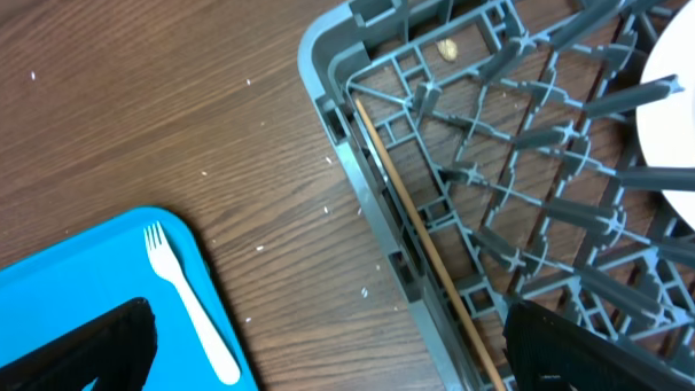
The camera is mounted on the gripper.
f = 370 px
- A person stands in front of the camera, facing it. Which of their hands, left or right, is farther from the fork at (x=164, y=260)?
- left
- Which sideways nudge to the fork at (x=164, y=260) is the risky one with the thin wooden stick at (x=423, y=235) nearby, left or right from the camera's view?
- right
